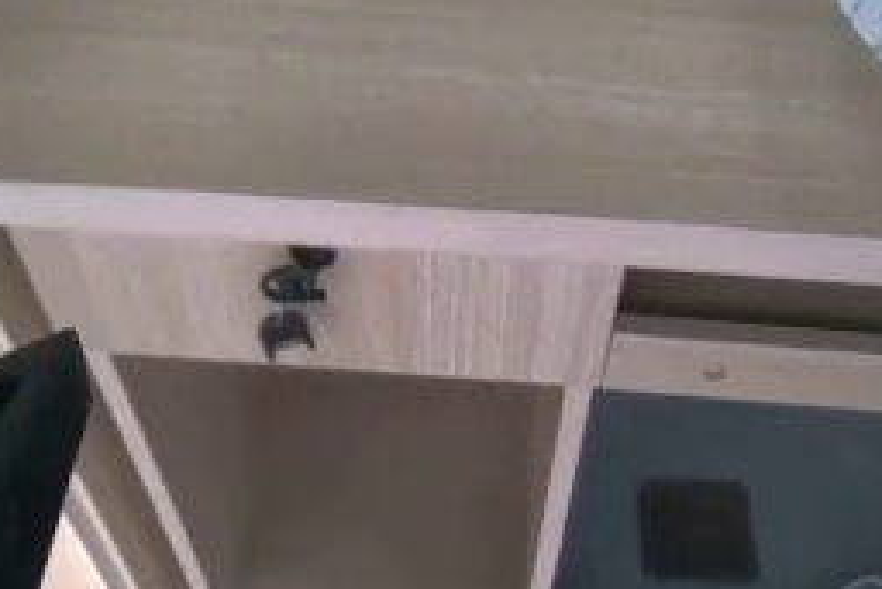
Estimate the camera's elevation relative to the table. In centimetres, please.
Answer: It's 35.9 cm up.
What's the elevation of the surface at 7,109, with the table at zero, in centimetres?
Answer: It's 0.0 cm up.
